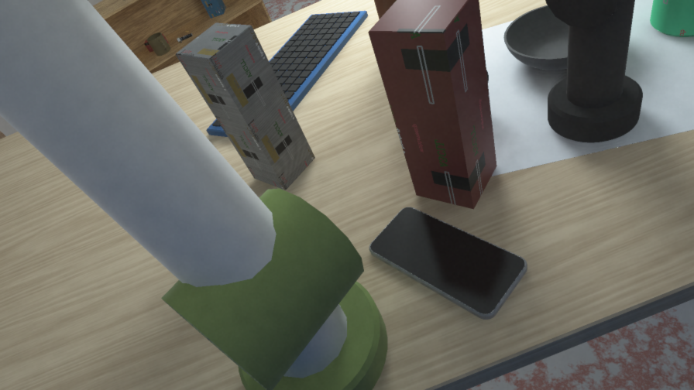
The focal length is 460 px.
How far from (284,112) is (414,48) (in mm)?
235

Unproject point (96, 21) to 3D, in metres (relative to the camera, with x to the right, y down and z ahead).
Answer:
(-0.139, -0.097, 0.255)

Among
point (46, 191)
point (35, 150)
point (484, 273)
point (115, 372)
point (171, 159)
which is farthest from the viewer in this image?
point (35, 150)

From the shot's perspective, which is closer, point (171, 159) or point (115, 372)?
point (171, 159)

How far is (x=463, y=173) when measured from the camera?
452mm

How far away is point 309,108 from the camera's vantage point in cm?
71.9

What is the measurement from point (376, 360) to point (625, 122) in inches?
13.90

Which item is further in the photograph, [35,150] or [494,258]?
[35,150]

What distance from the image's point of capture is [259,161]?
1.914 ft

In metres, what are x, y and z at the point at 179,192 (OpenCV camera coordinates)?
(-0.100, -0.002, 0.273)

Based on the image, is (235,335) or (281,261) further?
(281,261)

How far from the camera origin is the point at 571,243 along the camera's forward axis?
1.397 ft

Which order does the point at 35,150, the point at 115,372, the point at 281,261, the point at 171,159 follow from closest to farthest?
the point at 171,159 < the point at 281,261 < the point at 115,372 < the point at 35,150

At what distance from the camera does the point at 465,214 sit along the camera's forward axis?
48.6 centimetres

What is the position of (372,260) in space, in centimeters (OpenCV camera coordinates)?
(2.7, 6.9, 48.2)

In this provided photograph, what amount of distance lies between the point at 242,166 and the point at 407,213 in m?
0.283

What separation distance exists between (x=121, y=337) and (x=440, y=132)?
0.415m

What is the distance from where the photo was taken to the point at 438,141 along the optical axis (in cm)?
43.7

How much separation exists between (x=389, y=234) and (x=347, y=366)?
0.515 feet

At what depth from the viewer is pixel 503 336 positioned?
387 mm

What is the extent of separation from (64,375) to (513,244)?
499 millimetres

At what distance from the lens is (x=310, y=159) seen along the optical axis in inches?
24.48

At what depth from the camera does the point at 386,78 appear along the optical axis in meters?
0.412
